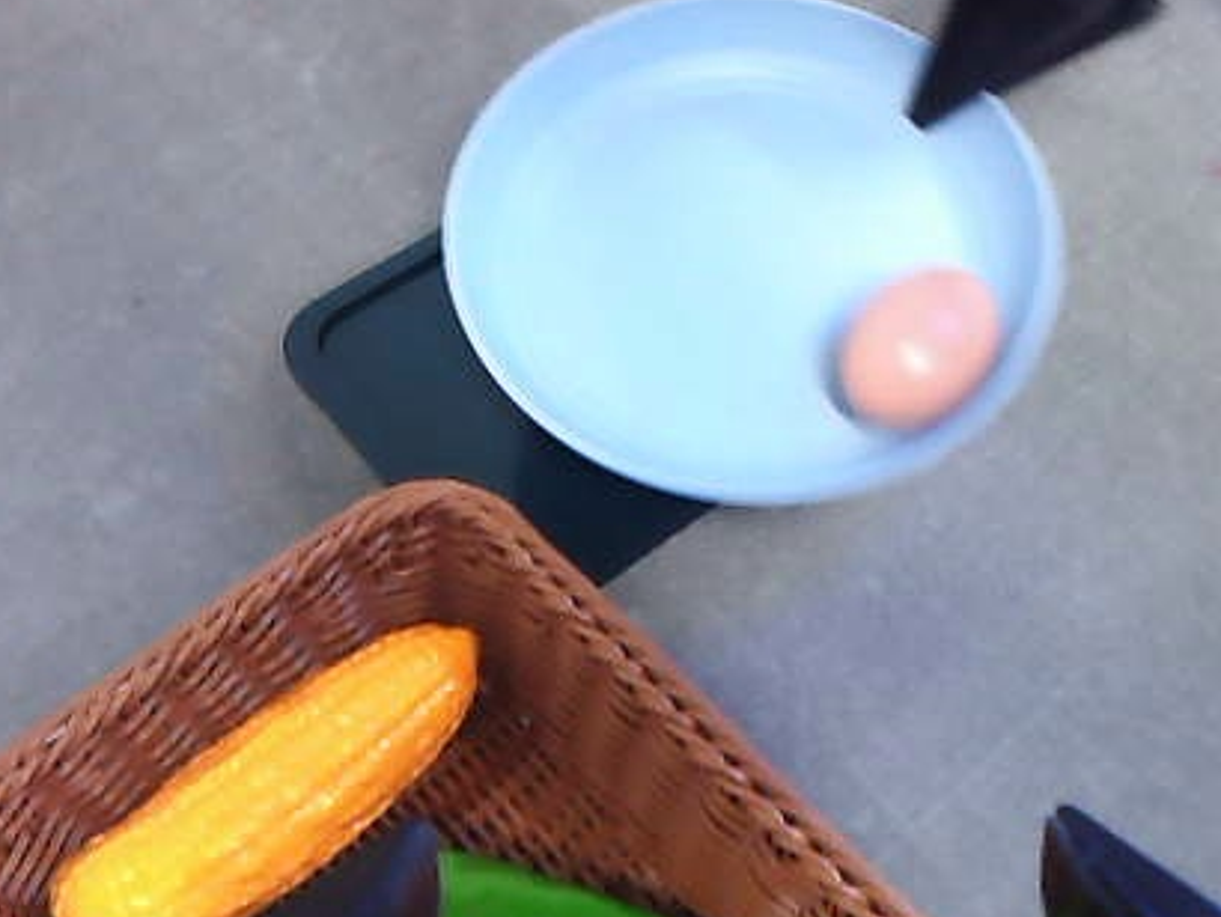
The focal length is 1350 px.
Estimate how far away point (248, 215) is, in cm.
55.6
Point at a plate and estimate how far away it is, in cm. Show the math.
Position in the image: (680, 197)
Edges: (445, 248), (1061, 248)
Apparent size = 1061 - 445 = 616 px
Actual size ≈ 22.0 cm
Distance = focal length * actual size / apparent size = 1350 * 22.0 / 616 = 48.2 cm
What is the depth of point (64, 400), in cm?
51.2
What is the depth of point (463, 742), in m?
0.432
